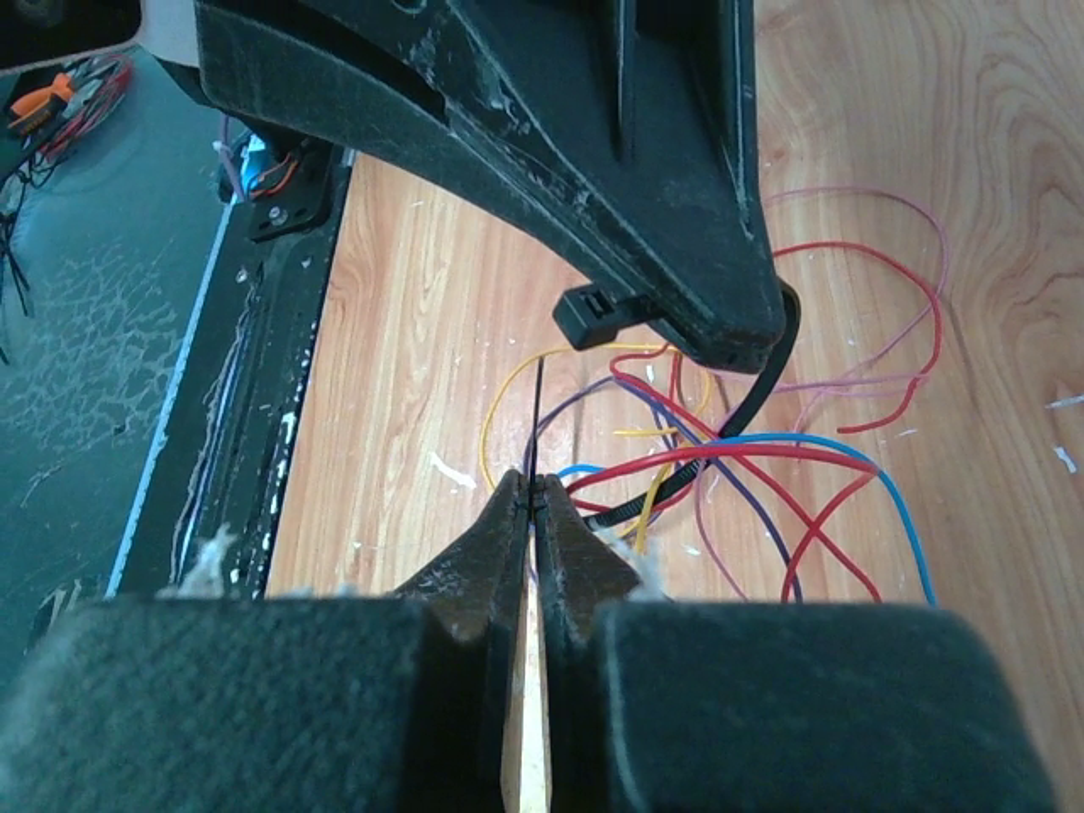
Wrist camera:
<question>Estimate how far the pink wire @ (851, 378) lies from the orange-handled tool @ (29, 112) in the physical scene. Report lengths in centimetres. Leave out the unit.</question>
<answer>93.9</answer>
